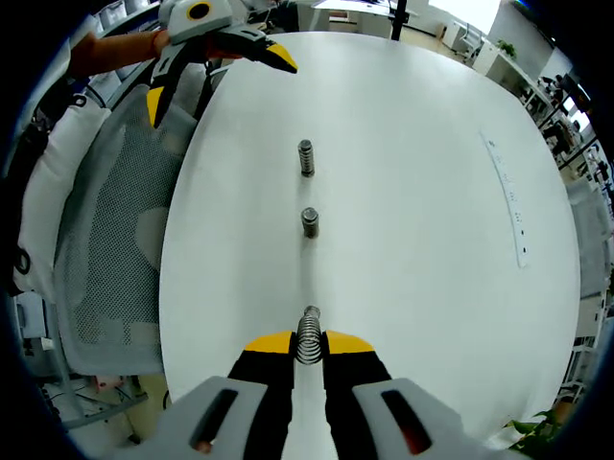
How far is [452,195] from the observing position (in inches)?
9.32

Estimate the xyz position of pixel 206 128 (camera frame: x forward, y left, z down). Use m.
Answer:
(0.282, 0.180, -0.190)

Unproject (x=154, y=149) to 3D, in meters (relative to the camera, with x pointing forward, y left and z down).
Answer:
(0.232, 0.252, -0.145)

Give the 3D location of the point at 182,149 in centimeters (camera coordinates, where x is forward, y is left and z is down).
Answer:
(27.9, 22.3, -15.5)

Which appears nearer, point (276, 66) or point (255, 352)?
point (255, 352)

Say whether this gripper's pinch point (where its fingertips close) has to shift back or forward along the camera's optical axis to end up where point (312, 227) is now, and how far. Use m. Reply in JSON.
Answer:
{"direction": "forward", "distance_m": 0.068}

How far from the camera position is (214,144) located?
0.888 ft

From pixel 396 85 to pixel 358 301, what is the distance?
1.357 ft

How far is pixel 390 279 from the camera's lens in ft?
0.700

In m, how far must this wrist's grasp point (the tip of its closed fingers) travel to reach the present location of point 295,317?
0.088

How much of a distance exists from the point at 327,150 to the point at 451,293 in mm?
250

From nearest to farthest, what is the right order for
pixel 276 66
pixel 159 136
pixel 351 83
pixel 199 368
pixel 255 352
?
pixel 255 352, pixel 276 66, pixel 199 368, pixel 159 136, pixel 351 83

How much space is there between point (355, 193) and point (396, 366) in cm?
21.8

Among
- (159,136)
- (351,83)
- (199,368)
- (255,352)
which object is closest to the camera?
(255,352)

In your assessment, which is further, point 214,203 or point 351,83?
point 351,83

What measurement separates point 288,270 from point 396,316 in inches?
5.28

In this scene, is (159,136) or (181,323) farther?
(159,136)

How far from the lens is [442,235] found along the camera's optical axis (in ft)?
0.731

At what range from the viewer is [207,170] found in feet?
0.847

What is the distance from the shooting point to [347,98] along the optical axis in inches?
11.31

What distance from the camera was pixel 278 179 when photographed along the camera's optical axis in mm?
248

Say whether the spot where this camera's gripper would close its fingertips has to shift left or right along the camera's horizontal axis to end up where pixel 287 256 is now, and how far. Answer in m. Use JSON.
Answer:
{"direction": "left", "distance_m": 0.030}

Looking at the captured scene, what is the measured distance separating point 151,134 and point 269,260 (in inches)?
11.34

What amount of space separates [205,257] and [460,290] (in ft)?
1.081

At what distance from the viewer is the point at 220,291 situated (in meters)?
0.216

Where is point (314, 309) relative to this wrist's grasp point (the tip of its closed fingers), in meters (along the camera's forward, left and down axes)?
(0.073, 0.000, 0.011)

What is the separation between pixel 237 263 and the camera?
22.4cm
